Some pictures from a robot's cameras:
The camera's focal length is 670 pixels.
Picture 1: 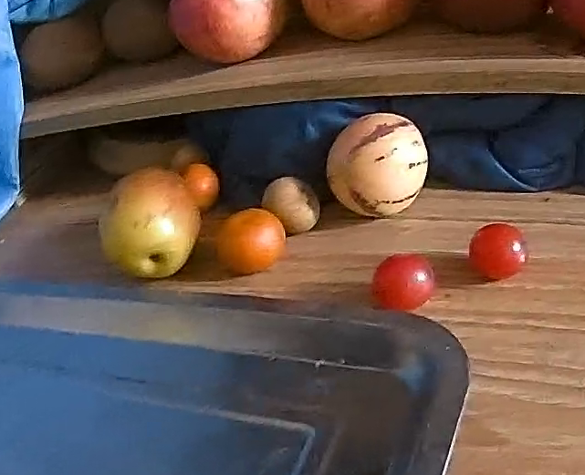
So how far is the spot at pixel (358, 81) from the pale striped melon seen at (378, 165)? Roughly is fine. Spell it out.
Five centimetres.
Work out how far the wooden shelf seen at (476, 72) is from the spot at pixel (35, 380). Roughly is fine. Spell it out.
Twenty-five centimetres.
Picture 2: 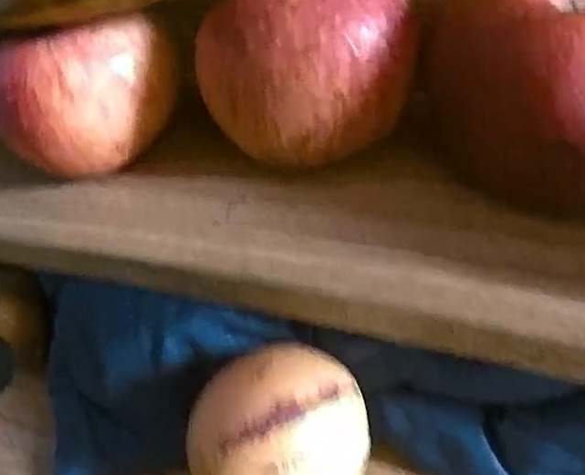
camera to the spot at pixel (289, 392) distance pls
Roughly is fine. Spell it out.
Sixteen centimetres.
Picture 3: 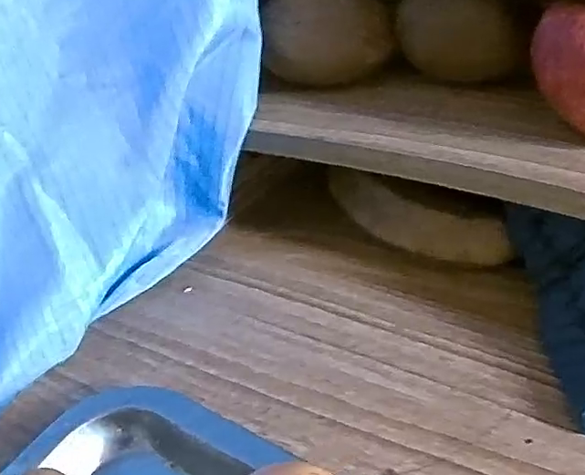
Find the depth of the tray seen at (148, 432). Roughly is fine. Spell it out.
Twenty-four centimetres.
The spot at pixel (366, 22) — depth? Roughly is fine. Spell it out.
Twenty-nine centimetres.
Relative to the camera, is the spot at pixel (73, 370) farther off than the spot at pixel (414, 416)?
Yes.
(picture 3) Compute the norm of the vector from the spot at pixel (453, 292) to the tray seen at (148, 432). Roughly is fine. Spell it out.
Thirteen centimetres.
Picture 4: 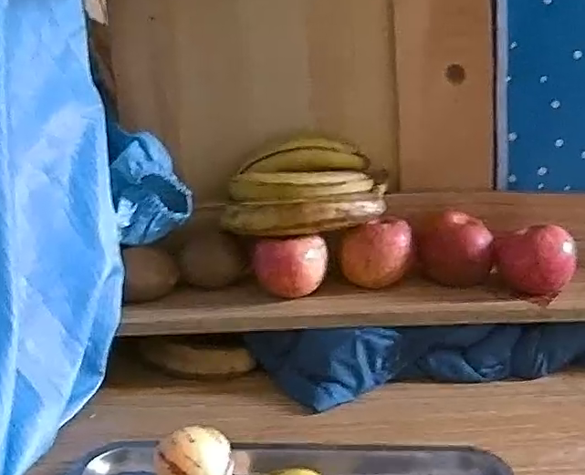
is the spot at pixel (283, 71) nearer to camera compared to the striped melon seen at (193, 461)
No.
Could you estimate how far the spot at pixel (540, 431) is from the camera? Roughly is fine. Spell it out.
Forty-seven centimetres.
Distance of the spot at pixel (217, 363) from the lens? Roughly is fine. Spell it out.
Fifty-eight centimetres.
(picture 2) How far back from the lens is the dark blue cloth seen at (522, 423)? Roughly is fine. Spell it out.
Seventeen centimetres.
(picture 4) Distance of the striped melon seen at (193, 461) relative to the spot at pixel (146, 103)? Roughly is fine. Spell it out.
Thirty-five centimetres.
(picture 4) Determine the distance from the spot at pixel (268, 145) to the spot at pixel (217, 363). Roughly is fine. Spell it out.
Twenty centimetres.
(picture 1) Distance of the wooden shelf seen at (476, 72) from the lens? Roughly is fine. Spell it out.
Thirty-one centimetres.
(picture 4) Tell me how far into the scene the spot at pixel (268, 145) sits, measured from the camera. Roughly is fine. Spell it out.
Sixty-three centimetres.
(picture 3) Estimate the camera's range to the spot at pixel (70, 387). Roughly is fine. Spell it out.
Twenty-eight centimetres.
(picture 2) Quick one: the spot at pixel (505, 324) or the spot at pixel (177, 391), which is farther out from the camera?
The spot at pixel (177, 391).
